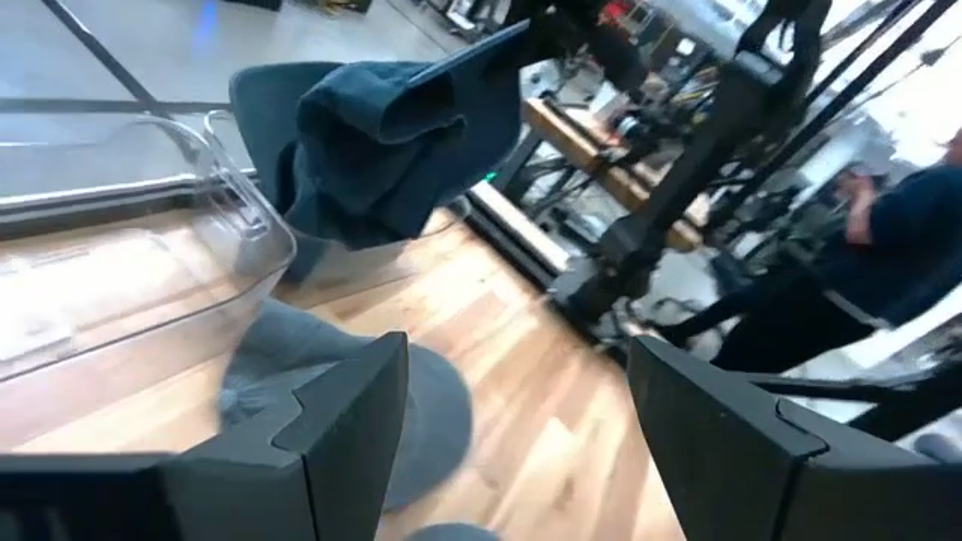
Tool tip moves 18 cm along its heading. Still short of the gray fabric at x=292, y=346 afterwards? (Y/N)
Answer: Y
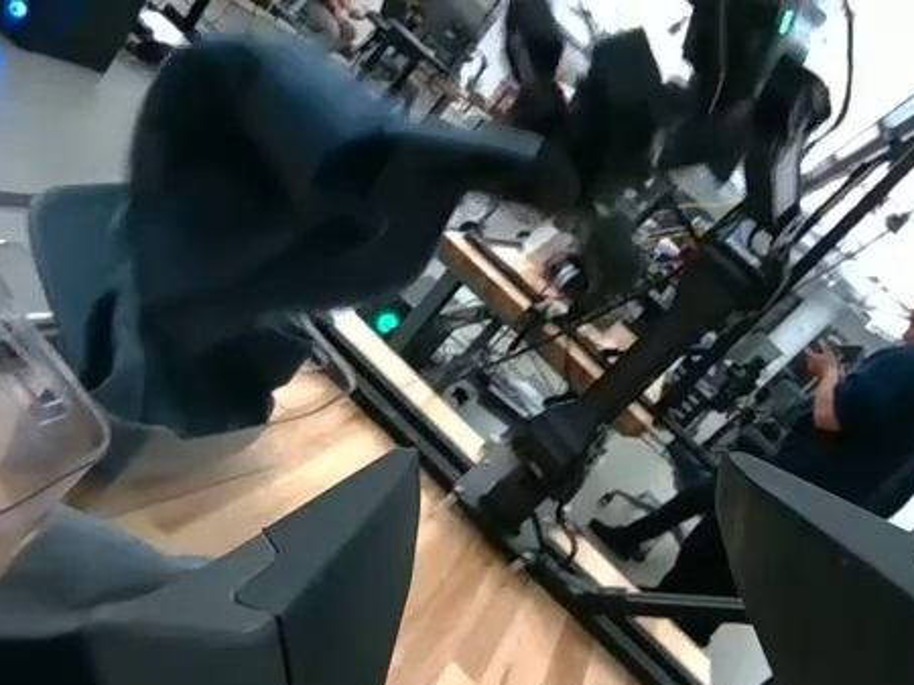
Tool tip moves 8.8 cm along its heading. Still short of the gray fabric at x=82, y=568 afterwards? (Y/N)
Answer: Y
